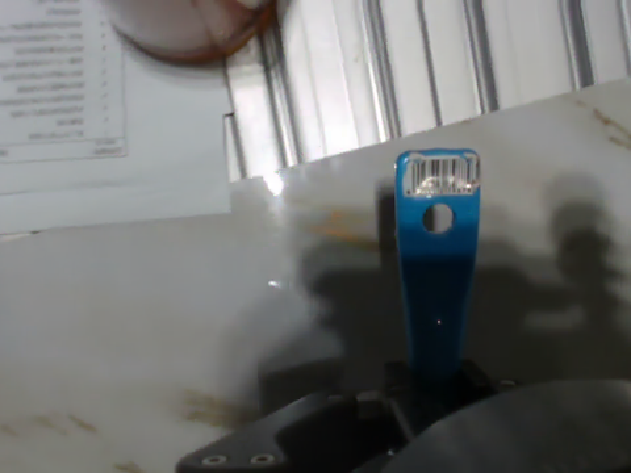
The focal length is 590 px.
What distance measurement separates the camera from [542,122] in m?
0.267

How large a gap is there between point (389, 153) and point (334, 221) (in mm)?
39

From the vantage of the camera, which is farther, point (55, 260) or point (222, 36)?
point (55, 260)

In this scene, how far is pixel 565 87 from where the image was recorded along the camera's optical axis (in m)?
0.267

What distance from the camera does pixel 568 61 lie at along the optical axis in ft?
0.876

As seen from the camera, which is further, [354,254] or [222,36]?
[354,254]

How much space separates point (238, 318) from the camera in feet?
0.867

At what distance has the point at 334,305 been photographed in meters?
0.266

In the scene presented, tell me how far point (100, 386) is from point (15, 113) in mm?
122

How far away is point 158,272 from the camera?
10.31 inches

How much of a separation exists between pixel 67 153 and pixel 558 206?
0.712 feet

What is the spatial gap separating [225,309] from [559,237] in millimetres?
154

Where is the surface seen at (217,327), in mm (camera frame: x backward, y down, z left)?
(-264, 40, 43)

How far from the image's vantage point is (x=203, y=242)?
26.2 centimetres

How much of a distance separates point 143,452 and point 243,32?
18.7 cm

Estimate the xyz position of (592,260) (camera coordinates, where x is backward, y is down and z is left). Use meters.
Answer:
(-0.270, 0.011, -0.127)

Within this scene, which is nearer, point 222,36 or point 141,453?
point 222,36

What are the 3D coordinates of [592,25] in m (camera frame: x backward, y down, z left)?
(-0.267, -0.095, -0.125)

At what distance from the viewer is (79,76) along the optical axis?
25.6 centimetres

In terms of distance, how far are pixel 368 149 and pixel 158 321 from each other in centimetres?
12.0

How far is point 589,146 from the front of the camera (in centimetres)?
26.8
